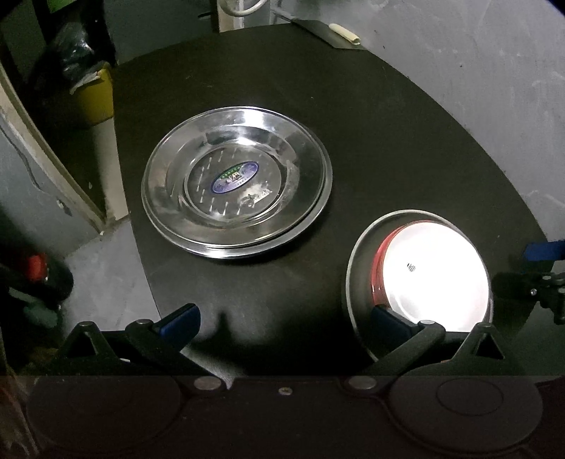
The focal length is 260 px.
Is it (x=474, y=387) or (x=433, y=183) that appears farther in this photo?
(x=433, y=183)

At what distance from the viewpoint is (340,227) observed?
0.233m

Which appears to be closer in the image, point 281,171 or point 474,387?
point 474,387

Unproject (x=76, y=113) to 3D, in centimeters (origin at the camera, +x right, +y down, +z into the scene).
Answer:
(-129.4, -80.5, 109.6)

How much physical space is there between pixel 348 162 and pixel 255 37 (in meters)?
0.375

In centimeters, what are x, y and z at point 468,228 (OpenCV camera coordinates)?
(20.7, -1.7, 24.6)

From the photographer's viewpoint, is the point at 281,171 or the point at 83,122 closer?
the point at 281,171

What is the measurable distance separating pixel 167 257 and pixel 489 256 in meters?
0.332

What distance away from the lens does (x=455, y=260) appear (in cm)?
15.3

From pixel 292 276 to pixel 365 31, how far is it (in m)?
0.519

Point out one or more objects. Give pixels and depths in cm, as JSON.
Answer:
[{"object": "black desk", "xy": [388, 141], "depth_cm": 29.0}]

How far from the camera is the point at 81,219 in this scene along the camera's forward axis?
2.874ft

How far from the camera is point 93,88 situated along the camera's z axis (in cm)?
104.4

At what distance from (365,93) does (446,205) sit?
0.206m

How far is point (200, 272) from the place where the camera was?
0.206 metres

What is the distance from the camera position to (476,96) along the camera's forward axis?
0.283 m

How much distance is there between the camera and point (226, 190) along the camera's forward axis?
230mm

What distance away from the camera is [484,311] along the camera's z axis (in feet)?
0.434
